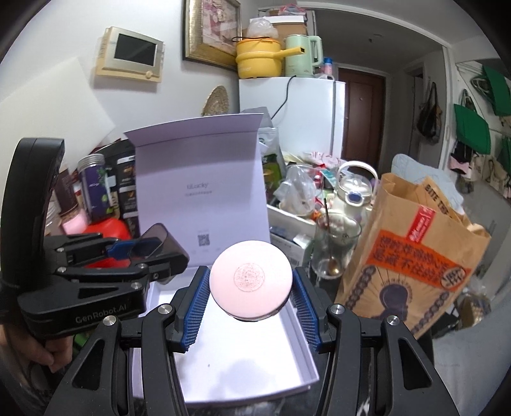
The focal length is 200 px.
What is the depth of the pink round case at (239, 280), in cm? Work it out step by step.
Physical size: about 4.8 cm
Edge pixels: (209, 280), (292, 280)
Size in the image = 292 - 209 = 83 px
Distance from the camera = focal length * physical size / size in the image = 200 * 4.8 / 83 = 11.6 cm
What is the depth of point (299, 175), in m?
0.41
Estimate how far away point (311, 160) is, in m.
0.74
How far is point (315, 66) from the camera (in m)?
0.71
